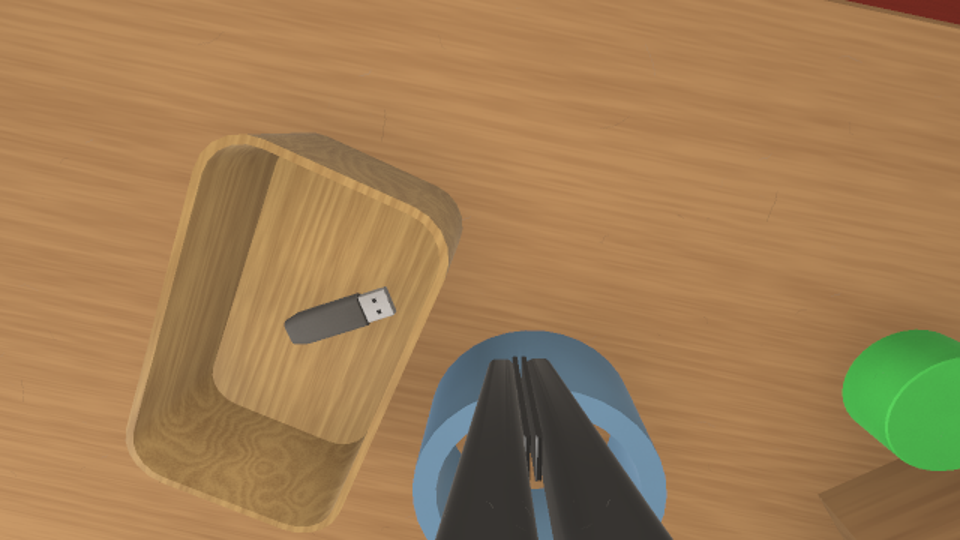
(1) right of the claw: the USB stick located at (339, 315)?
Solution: no
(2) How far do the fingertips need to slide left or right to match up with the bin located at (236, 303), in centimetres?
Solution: My estimate is 11.8 cm left.
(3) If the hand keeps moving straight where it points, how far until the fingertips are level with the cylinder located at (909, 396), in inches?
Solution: 1.7 in ahead.
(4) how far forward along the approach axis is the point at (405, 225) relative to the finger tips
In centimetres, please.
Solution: About 7.4 cm along the axis.
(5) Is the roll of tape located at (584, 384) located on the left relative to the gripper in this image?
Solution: no
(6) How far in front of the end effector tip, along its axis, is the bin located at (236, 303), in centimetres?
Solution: Something like 7.8 cm.
